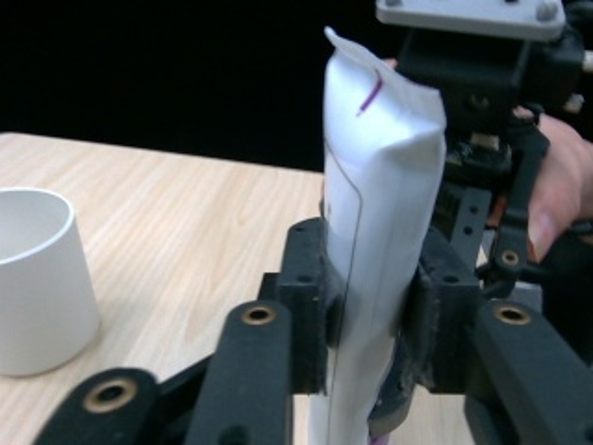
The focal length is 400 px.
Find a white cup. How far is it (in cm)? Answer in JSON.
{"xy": [15, 299], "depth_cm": 21.5}
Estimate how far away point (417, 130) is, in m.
0.064
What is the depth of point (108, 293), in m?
0.312
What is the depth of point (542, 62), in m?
0.153
